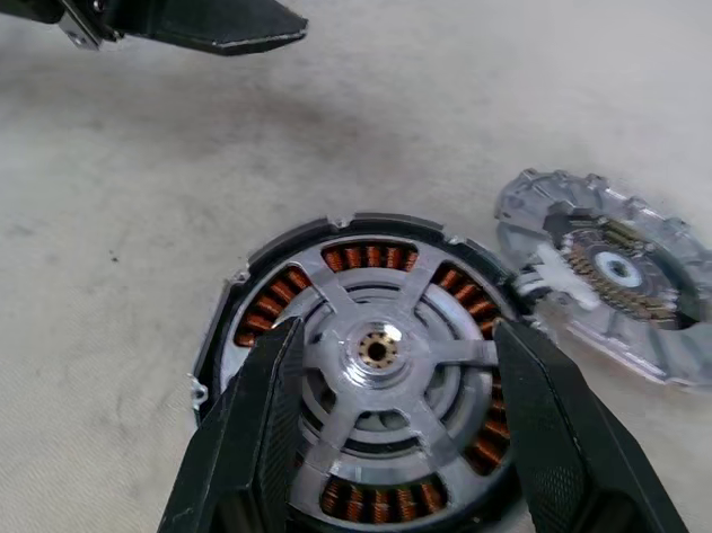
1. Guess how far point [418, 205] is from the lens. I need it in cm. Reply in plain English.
The camera sees point [418, 205] at a depth of 16.3 cm.
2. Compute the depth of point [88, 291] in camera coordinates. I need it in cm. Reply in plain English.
In camera coordinates, point [88, 291] has a depth of 13.6 cm.
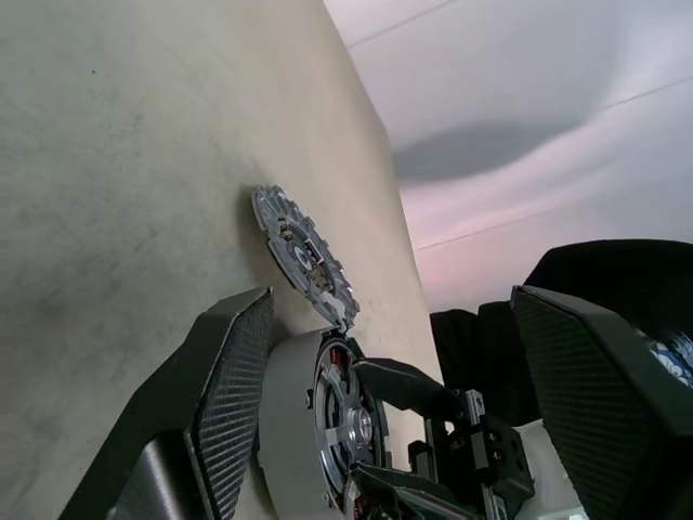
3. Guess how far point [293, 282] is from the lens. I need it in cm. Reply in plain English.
The camera sees point [293, 282] at a depth of 18.1 cm.
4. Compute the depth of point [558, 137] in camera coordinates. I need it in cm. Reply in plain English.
In camera coordinates, point [558, 137] has a depth of 86.9 cm.
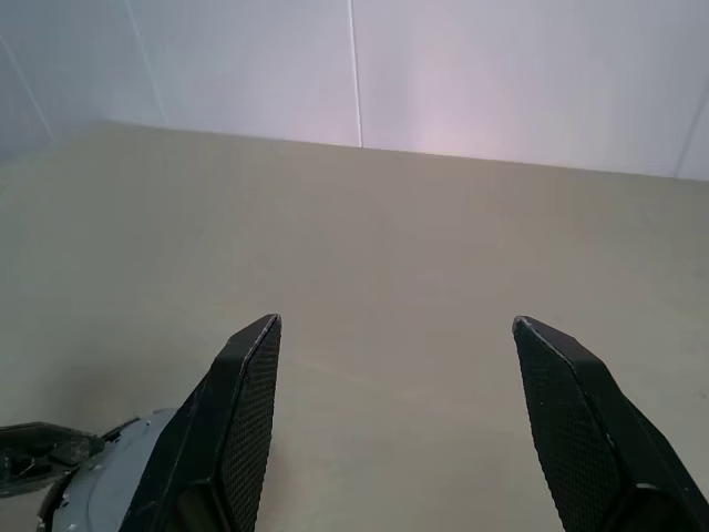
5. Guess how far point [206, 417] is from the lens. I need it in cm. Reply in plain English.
The camera sees point [206, 417] at a depth of 7.0 cm.
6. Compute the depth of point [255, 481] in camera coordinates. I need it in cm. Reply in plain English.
In camera coordinates, point [255, 481] has a depth of 7.7 cm.
